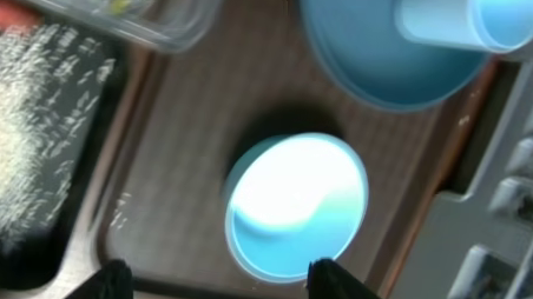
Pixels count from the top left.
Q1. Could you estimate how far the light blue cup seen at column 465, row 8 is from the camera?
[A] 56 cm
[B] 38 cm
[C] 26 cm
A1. C

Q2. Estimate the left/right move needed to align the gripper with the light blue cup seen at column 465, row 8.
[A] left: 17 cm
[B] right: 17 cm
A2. B

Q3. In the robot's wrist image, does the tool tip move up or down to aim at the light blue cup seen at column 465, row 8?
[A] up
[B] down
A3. A

